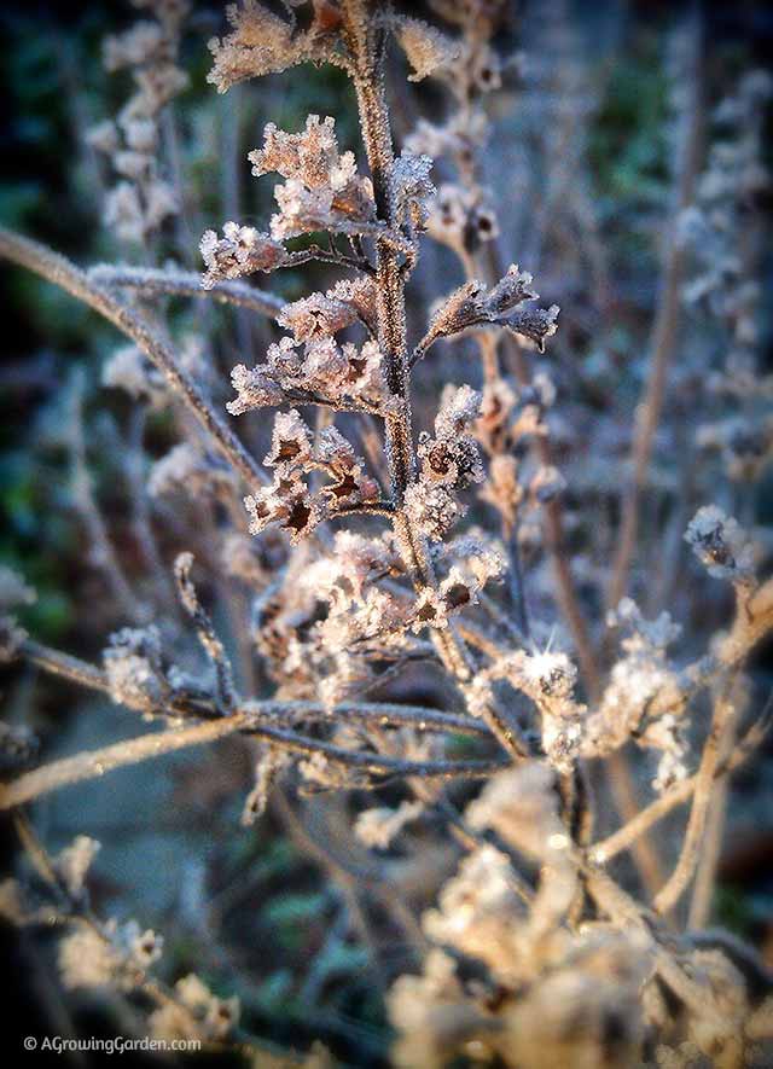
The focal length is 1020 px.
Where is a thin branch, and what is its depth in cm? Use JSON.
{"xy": [660, 329], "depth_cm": 27.7}
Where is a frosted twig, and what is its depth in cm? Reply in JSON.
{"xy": [185, 285], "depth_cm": 16.2}
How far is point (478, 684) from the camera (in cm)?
14.2
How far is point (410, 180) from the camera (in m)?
0.119
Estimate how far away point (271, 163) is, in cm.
12.0
